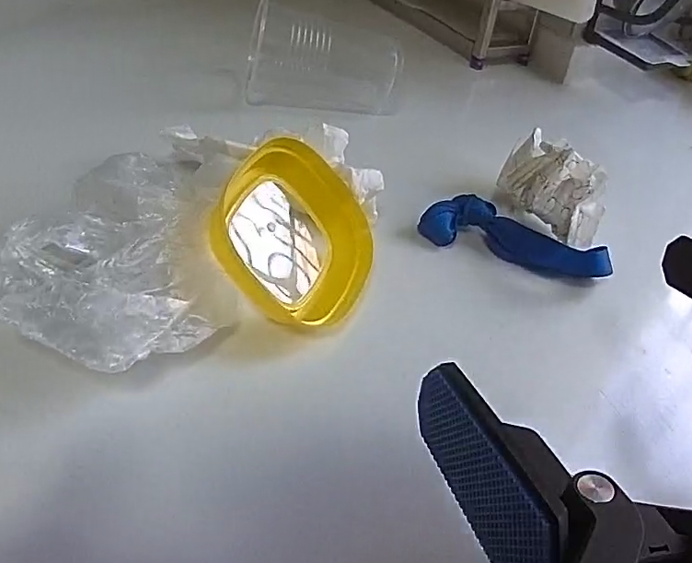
### Depth-wise, which is further back, point (x=84, y=521) or point (x=317, y=443)?
[a] point (x=317, y=443)
[b] point (x=84, y=521)
[a] point (x=317, y=443)

### Depth-wise, which is further back, point (x=461, y=13) or point (x=181, y=299)?
[a] point (x=461, y=13)
[b] point (x=181, y=299)
[a] point (x=461, y=13)

### Depth-wise, which is further back, point (x=392, y=297) or point (x=570, y=60)?
[a] point (x=570, y=60)
[b] point (x=392, y=297)
[a] point (x=570, y=60)

### Check whether the distance from the camera to point (x=478, y=260) exceeds 0.6 m.
[a] Yes
[b] No
[b] No

### How distant is point (x=181, y=299) from point (x=478, y=260)?
[a] 0.155 m
[b] 0.081 m
[a] 0.155 m

